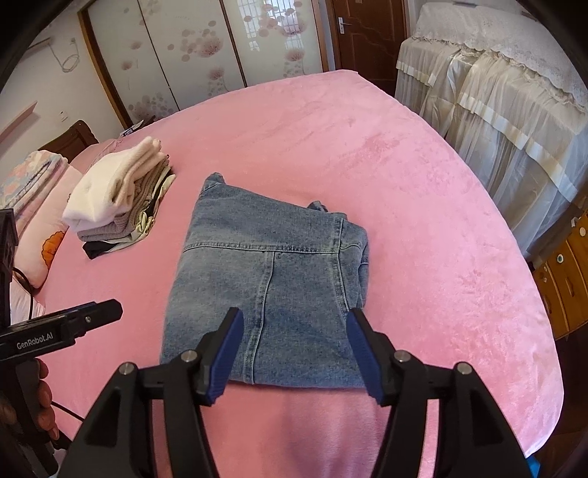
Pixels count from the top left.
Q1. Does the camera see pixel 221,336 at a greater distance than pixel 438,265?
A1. No.

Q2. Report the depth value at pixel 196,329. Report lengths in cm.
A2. 24.7

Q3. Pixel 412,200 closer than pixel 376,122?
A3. Yes.

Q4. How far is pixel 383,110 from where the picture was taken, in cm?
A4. 57.6

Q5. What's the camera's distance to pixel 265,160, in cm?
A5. 49.8

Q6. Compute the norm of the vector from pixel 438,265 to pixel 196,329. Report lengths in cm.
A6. 33.7

